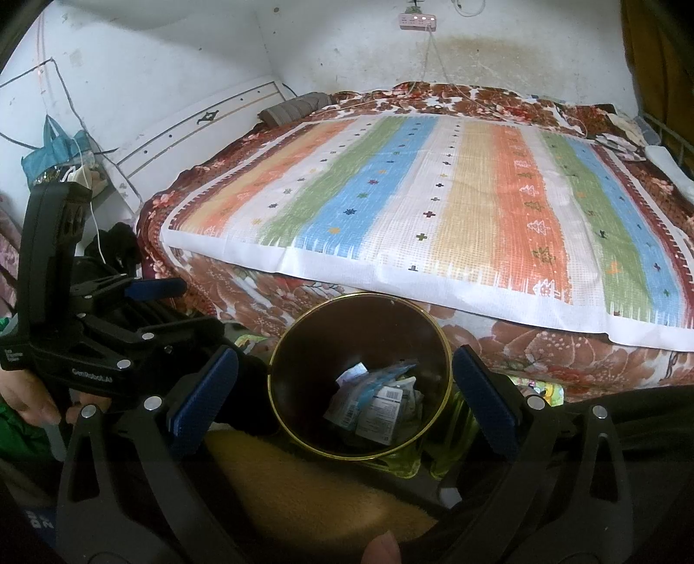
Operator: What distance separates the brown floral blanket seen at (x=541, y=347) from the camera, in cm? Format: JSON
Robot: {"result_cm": 29.0}
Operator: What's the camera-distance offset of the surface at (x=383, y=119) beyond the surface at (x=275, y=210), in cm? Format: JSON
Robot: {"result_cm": 37.2}
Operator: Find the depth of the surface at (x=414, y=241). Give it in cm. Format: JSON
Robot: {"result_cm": 37.7}
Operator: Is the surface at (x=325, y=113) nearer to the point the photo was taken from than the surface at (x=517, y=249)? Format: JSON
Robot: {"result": false}
